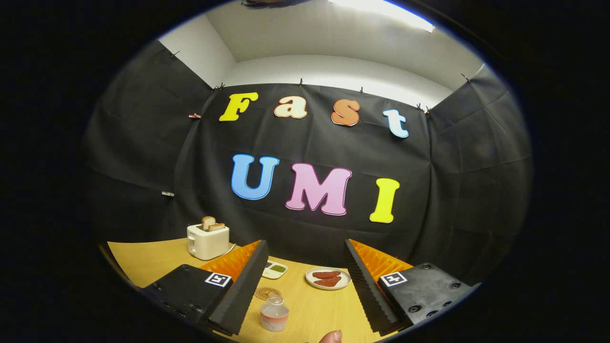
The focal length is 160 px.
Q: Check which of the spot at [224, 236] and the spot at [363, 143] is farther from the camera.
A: the spot at [363, 143]
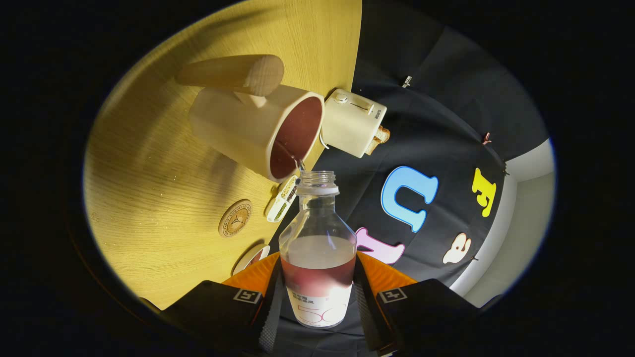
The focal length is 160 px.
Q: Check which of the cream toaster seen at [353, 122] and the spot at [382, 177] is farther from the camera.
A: the spot at [382, 177]
